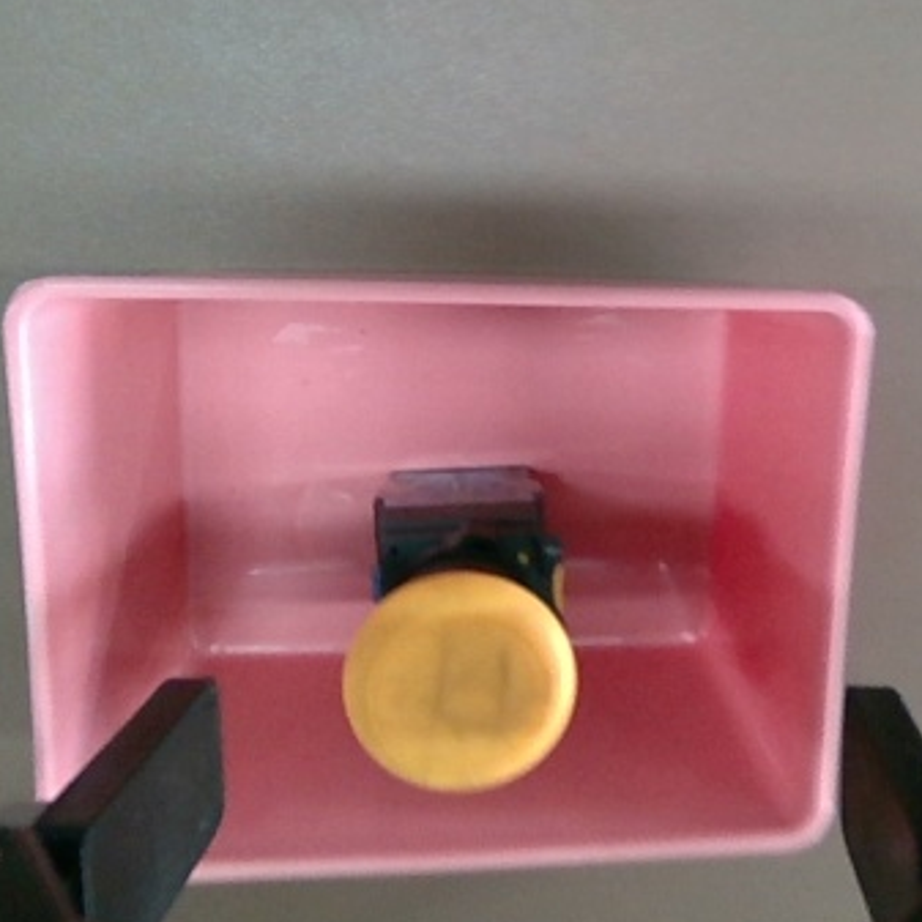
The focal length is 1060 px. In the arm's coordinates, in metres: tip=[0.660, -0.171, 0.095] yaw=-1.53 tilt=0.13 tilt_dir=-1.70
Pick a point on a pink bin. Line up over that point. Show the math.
Pink bin: pixel (794, 461)
Where the gripper would land: (533, 661)
Gap right in the image ≈ 0.058 m
Gap up in the image ≈ 0.023 m
Image right, in the arm's axes = (cos(yaw), sin(yaw)) = (cos(-1.53), sin(-1.53)) = (0.041, -0.999)
Image up, in the arm's axes = (-sin(yaw), cos(yaw)) = (0.999, 0.041)
Move = gap right × image right + gap up × image up = 0.058 × (0.041, -0.999) + 0.023 × (0.999, 0.041) = (0.025, -0.057) m
Target = tip + move = (0.660, -0.171) + (0.025, -0.057) = (0.685, -0.228) m
Length of the move = √(0.025² + (-0.057)²) = 0.062 m
Lined up already (within 0.02 m)? 0.062 ≥ 0.02, so no
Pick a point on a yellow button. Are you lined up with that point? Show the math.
Yellow button: pixel (461, 682)
Where the gripper would land: (533, 661)
Gap right in the image ≈ -0.012 m
Gap up in the image ≈ -0.004 m
Image right, in the arm's axes = (cos(yaw), sin(yaw)) = (cos(-1.53), sin(-1.53)) = (0.041, -0.999)
Image up, in the arm's axes = (-sin(yaw), cos(yaw)) = (0.999, 0.041)
Move = gap right × image right + gap up × image up = -0.012 × (0.041, -0.999) + (-0.004) × (0.999, 0.041) = (-0.004, 0.012) m
Target = tip + move = (0.660, -0.171) + (-0.004, 0.012) = (0.656, -0.159) m
Length of the move = √((-0.004)² + 0.012²) = 0.013 m
Lined up (within 0.02 m)? 0.013 < 0.02, so yes
